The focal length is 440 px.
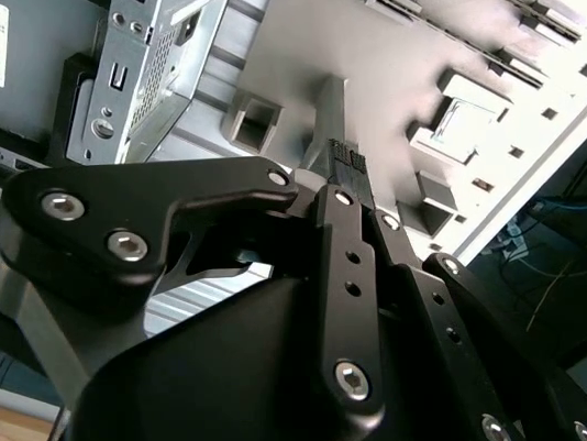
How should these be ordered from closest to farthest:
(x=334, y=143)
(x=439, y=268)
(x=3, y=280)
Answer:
(x=3, y=280) → (x=439, y=268) → (x=334, y=143)

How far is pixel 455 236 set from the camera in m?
0.423

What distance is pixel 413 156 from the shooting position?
370mm

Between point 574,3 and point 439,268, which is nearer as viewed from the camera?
point 439,268

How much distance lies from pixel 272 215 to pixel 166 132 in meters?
0.210

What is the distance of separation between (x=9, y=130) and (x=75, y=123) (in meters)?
0.044

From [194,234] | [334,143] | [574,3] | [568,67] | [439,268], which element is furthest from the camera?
[568,67]

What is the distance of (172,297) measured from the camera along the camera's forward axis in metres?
0.503

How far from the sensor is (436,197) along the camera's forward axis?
35.6 centimetres

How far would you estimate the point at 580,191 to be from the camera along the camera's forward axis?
4.153 ft

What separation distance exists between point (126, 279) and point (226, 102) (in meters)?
0.312

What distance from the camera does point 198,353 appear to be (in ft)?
0.220

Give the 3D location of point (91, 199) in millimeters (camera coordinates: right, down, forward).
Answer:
(-37, -4, 80)

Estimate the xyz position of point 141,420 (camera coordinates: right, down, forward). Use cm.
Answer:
(-1.9, 2.5, 5.5)

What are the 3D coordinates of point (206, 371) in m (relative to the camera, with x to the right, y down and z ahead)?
(-0.013, 0.022, 0.065)

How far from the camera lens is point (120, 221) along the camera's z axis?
79 millimetres

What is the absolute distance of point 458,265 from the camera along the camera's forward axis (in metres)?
0.128

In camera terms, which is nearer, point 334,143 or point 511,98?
point 334,143

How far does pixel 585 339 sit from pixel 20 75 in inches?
77.77

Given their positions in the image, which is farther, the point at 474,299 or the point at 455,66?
the point at 455,66

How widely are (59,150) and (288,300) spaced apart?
6.56 inches

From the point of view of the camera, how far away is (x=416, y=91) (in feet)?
1.107

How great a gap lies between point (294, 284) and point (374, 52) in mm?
277
